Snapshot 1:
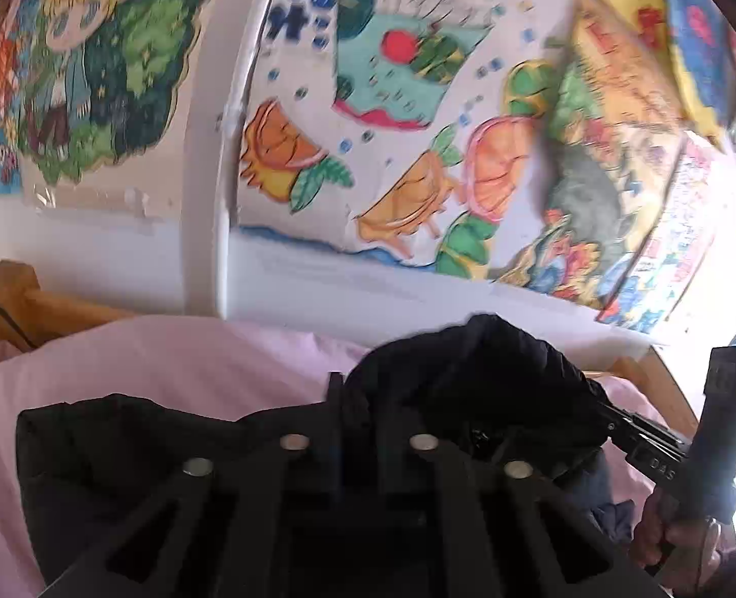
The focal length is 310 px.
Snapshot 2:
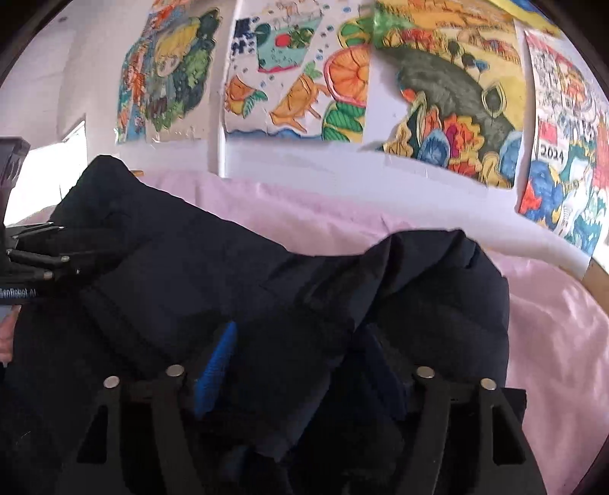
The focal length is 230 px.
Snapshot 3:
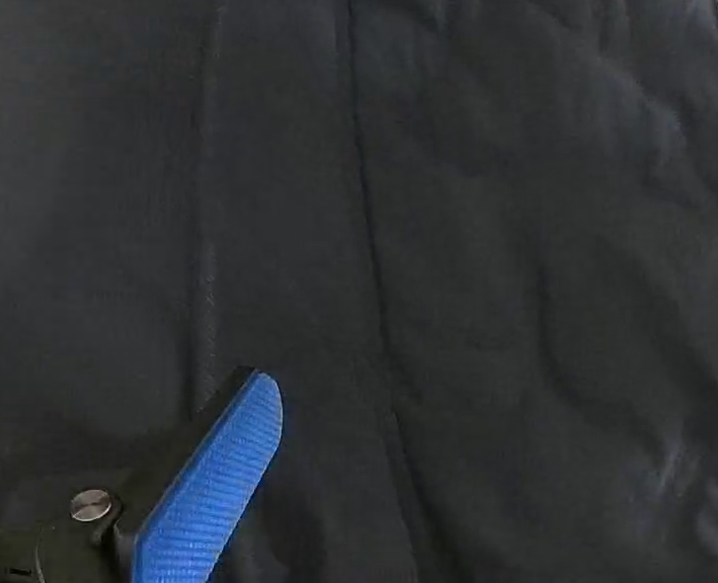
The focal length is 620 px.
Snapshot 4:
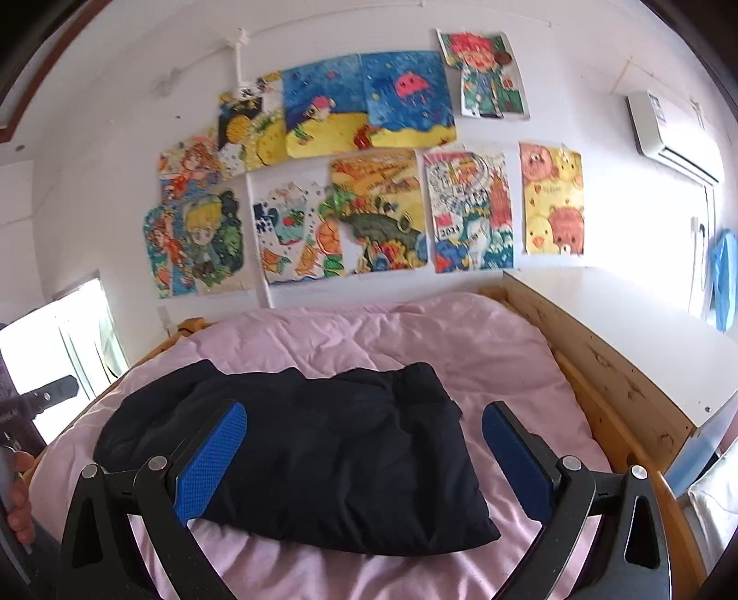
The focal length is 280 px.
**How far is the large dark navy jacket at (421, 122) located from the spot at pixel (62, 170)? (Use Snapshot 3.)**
Approximately 13.0 centimeters

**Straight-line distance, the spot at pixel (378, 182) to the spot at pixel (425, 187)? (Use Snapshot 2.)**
Approximately 7.3 centimeters

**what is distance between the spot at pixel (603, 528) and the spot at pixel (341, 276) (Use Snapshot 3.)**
Approximately 11.5 centimeters

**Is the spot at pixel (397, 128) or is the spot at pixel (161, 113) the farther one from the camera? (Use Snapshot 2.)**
The spot at pixel (161, 113)

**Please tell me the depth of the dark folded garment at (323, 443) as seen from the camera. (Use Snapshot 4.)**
Approximately 24.6 centimeters

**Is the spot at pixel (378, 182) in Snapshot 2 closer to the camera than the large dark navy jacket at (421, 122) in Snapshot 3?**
No

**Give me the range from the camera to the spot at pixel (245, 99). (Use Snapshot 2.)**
Approximately 31.7 centimeters

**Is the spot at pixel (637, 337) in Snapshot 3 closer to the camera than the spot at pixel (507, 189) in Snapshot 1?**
Yes

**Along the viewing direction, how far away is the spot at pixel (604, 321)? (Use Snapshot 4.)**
Approximately 39.2 centimeters

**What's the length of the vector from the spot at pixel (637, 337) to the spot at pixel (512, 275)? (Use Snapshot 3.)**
Approximately 5.1 centimeters

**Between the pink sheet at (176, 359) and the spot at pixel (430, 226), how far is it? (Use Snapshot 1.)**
Approximately 24.2 centimeters

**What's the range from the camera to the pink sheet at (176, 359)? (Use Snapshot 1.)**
Approximately 20.7 centimeters

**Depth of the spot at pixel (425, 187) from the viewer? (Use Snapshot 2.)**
Approximately 30.1 centimeters

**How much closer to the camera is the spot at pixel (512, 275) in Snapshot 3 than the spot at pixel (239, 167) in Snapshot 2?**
17.9 centimeters

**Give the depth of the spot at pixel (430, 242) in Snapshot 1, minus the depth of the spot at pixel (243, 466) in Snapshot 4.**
6.1 centimeters

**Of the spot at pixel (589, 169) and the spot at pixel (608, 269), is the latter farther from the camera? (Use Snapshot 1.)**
Yes

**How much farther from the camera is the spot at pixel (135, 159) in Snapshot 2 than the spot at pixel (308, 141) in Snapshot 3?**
25.8 centimeters

